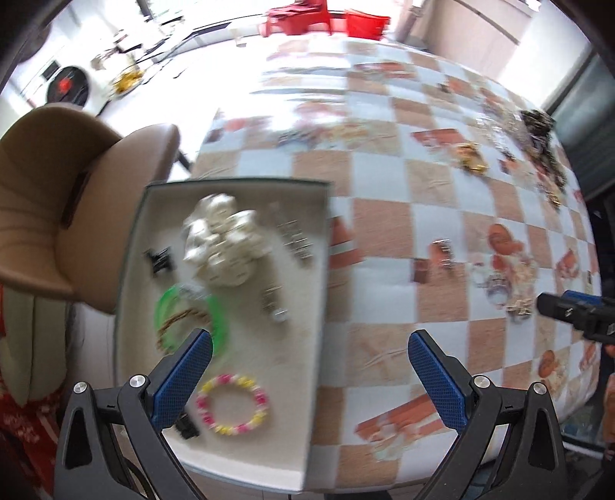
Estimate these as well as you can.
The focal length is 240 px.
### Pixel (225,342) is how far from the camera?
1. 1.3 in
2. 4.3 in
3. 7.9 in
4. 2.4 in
3.

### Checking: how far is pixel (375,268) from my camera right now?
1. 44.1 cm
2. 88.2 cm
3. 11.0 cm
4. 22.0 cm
4.

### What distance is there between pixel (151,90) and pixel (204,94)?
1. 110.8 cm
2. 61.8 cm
2.

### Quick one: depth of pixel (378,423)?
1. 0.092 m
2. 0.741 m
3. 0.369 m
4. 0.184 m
4.

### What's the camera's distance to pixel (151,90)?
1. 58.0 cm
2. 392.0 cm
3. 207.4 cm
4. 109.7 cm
4.

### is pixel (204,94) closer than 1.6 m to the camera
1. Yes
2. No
1.

